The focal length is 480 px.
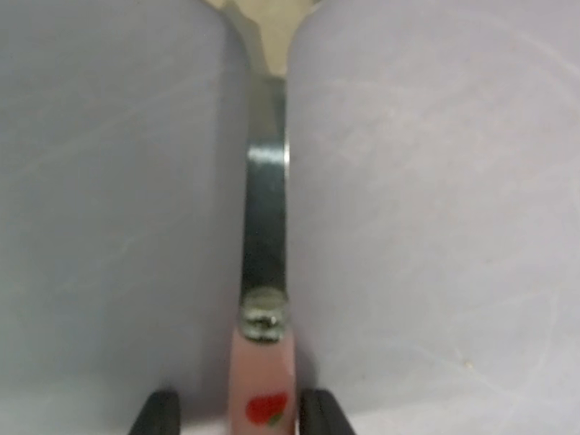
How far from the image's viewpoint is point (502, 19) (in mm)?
71

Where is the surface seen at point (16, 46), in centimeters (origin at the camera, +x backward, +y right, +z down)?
(-6.1, -3.8, -2.2)

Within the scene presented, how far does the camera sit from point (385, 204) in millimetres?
85

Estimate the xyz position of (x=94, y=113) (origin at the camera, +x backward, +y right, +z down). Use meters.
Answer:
(-0.068, -0.029, -0.015)

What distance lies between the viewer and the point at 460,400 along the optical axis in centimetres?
11.3

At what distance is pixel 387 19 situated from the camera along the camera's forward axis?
0.225ft

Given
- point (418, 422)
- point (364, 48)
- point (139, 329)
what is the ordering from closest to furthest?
point (364, 48), point (139, 329), point (418, 422)

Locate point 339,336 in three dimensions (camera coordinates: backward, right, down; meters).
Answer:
(-0.099, 0.009, 0.020)

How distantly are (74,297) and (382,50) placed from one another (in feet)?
0.21

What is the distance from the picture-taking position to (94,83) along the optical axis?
6.6 cm

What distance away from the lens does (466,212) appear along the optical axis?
8.8 centimetres

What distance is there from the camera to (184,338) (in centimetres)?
9.3

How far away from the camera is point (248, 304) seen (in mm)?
82

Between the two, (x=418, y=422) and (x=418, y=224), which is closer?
(x=418, y=224)

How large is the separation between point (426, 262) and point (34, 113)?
70 mm

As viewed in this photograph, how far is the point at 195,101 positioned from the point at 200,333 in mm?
43

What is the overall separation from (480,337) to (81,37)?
0.09m

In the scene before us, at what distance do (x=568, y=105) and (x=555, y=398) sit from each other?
0.210ft

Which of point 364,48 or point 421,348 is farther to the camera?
point 421,348

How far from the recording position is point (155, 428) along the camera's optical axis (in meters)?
0.09

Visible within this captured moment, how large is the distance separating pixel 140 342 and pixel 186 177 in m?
0.03

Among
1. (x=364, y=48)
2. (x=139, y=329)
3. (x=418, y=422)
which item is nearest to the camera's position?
(x=364, y=48)

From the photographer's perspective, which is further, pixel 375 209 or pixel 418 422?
pixel 418 422
